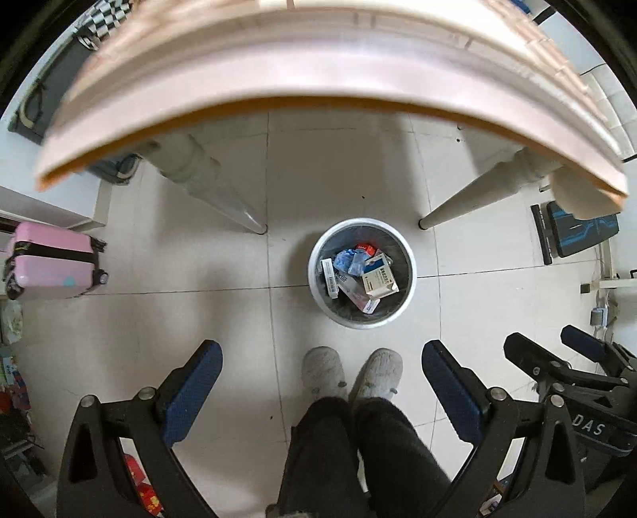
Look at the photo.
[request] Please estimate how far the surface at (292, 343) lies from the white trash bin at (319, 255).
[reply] 35 cm
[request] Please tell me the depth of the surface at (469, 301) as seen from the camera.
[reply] 80 cm
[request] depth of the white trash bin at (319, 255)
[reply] 58 cm
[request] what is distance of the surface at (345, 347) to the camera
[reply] 78 cm
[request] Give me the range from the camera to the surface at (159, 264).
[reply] 79 cm
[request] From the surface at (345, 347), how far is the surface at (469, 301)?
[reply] 51 cm
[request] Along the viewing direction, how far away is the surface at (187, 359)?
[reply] 76 cm
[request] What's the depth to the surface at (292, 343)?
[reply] 78 cm
